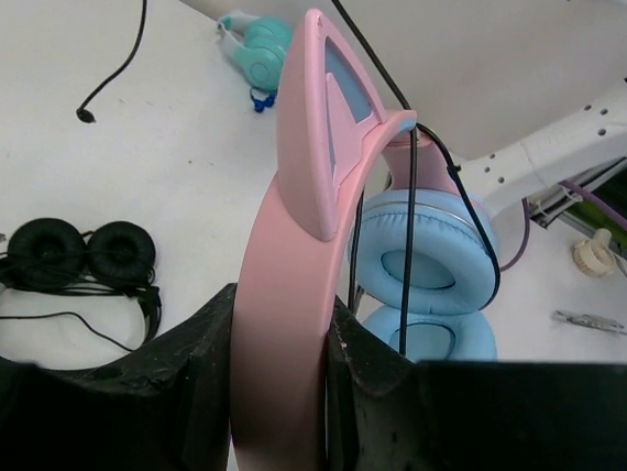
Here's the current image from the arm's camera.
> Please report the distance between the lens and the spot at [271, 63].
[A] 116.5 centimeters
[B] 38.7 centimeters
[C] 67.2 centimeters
[C] 67.2 centimeters
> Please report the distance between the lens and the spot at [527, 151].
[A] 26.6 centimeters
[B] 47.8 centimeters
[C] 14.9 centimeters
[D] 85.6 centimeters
[B] 47.8 centimeters
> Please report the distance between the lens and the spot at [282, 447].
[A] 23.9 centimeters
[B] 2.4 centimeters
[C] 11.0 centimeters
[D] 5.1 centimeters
[C] 11.0 centimeters
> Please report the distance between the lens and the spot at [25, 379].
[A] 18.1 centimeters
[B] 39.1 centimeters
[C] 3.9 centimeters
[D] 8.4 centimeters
[C] 3.9 centimeters
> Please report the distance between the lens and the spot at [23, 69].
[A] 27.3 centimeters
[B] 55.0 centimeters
[B] 55.0 centimeters
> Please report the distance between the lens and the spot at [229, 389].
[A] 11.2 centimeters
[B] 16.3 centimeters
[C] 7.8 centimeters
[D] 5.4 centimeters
[A] 11.2 centimeters
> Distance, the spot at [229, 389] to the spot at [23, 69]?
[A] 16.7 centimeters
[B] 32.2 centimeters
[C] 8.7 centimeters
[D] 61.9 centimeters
[D] 61.9 centimeters
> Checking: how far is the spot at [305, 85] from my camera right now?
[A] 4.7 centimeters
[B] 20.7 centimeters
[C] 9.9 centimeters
[C] 9.9 centimeters
